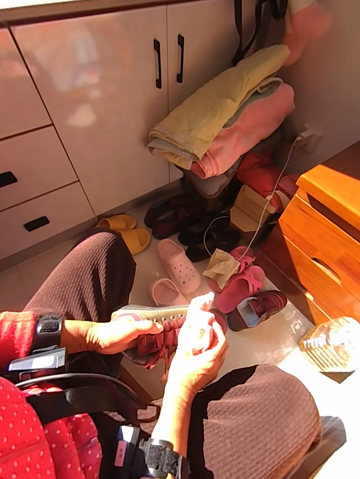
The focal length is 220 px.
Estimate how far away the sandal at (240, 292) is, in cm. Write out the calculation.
Edge pixels: (214, 307), (264, 271)
True size across the line of sight: about 23.5 cm
Apparent size = sqrt((264 - 214)^2 + (307 - 271)^2) = 62 px
Distance from the camera = focal length * true size / apparent size = 220 * 23.5 / 62 = 83.4 cm
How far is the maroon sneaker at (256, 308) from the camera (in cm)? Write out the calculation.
Edge pixels: (228, 326), (282, 293)
True size across the line of sight: about 23.3 cm
Apparent size = sqrt((282 - 228)^2 + (326 - 293)^2) = 63 px
Distance from the camera = focal length * true size / apparent size = 220 * 23.3 / 63 = 81.4 cm
